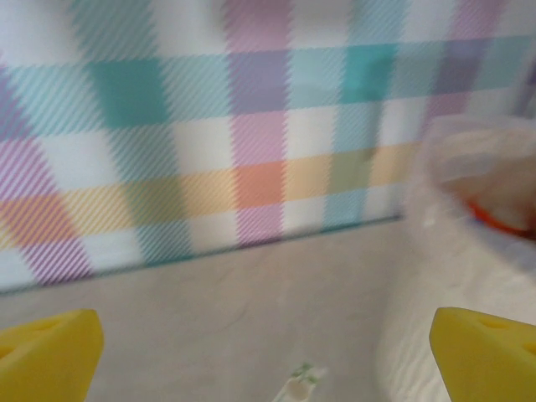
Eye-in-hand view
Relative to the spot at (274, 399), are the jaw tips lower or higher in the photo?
higher
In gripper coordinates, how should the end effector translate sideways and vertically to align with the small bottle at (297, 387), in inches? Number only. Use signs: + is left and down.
(-1.5, 10.7)
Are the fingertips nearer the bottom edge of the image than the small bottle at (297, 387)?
no
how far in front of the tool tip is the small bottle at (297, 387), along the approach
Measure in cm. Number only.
16.8
